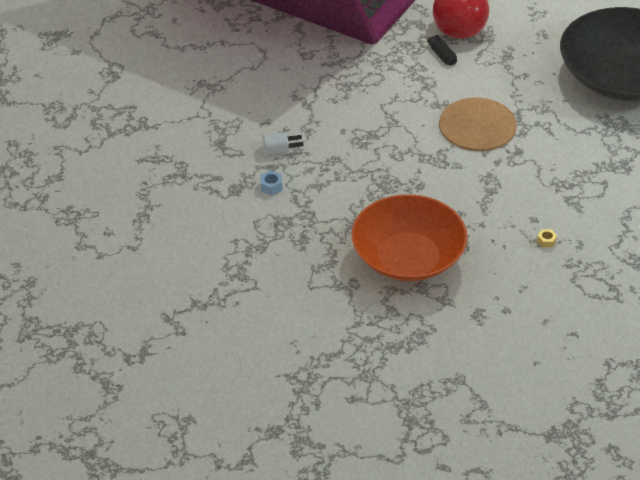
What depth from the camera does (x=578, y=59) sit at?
7.024 ft

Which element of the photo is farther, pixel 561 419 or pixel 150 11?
pixel 150 11

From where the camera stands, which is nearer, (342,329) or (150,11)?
(342,329)

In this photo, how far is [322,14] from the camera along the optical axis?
7.131ft

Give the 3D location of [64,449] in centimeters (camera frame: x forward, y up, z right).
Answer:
(173.2, -21.6, -26.4)

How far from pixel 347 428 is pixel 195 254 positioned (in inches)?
12.03

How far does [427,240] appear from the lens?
1.932 metres

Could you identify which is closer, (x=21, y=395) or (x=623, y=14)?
(x=21, y=395)

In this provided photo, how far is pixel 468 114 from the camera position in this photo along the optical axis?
2084 mm

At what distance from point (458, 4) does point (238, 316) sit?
21.69 inches

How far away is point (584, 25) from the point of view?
2159mm

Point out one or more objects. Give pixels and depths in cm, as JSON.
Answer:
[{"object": "nut", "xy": [547, 234], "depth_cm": 193.6}]

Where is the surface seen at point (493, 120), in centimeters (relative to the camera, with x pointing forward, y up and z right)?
(207.6, 14.8, 21.5)

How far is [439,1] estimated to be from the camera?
7.090 ft

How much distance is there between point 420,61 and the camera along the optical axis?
2.163m

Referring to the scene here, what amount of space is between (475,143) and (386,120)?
0.117 meters

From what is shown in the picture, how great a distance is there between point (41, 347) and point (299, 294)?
0.955 ft

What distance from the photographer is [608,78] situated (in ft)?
6.990
